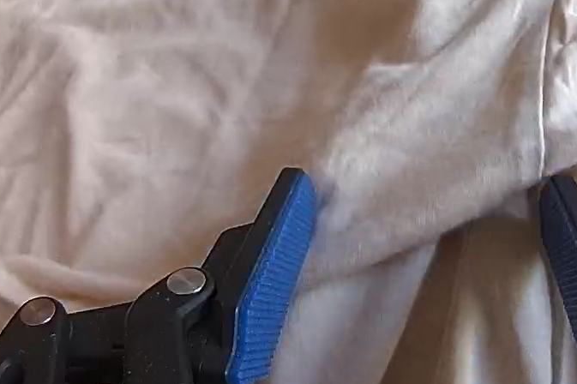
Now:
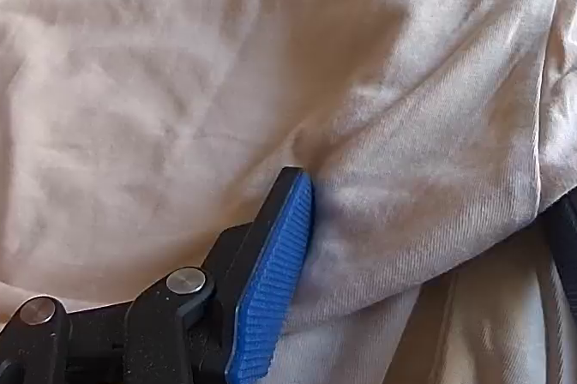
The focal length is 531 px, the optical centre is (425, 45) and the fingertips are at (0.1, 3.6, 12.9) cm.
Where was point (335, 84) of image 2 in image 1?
[358, 64]
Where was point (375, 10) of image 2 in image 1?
out of view
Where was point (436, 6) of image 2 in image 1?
out of view
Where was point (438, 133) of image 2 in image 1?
[453, 99]
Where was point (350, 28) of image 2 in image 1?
[370, 13]
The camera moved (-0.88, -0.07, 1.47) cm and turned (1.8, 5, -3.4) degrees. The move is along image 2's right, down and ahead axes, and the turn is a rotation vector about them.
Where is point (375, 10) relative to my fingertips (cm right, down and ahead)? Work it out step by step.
In image 1: out of view, so can't triangulate
Estimated depth ≈ 14.0 cm
Right of the camera = (x − centre x) × depth ÷ focal length = (375 − 425) × 14.0 ÷ 531 = -1.3 cm
Down from the camera = (y − centre y) × depth ÷ focal length = (10 − 45) × 14.0 ÷ 531 = -0.9 cm
From the fingertips = (right, down, depth) − fingertips = (-1.3, -0.9, 14.0) − (0.1, 3.6, 12.9) = (-1.4, -4.5, 1.1) cm
Between the fingers? no
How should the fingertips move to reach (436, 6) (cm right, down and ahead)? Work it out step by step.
In image 1: out of view, so can't triangulate
Estimated depth ≈ 13.7 cm
Right of the camera = (x − centre x) × depth ÷ focal length = (436 − 425) × 13.7 ÷ 531 = 0.3 cm
Down from the camera = (y − centre y) × depth ÷ focal length = (6 − 45) × 13.7 ÷ 531 = -1.0 cm
From the fingertips = (right, down, depth) − fingertips = (0.3, -1.0, 13.7) − (0.1, 3.6, 12.9) = (0.2, -4.6, 0.8) cm
Between the fingers? no
